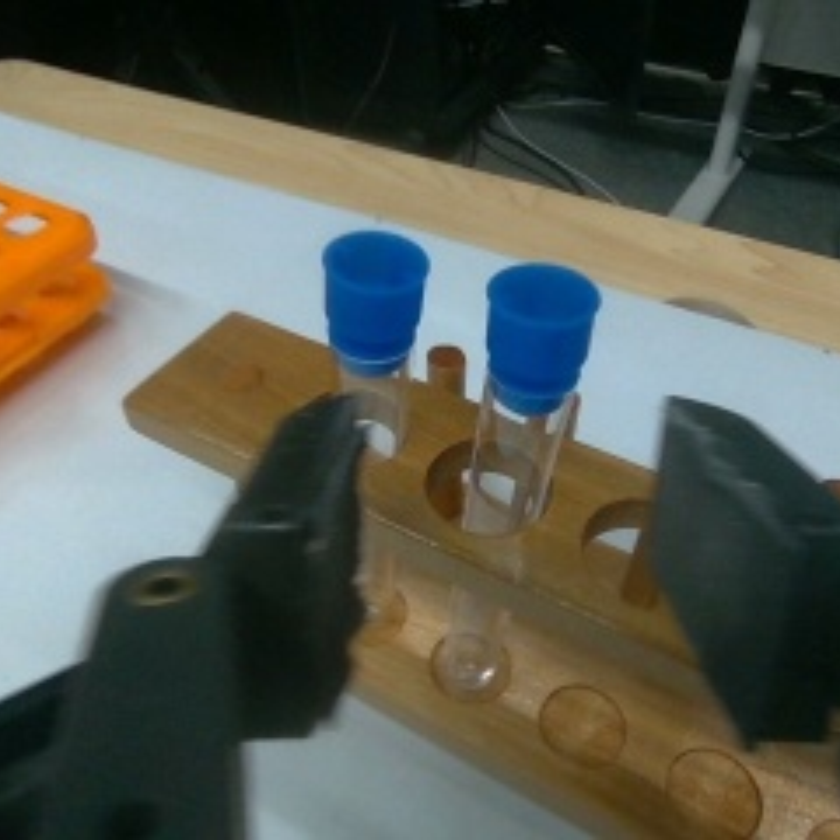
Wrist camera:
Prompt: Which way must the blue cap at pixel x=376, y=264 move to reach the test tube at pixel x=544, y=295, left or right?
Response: right

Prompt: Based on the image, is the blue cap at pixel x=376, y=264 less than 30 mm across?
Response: Yes.

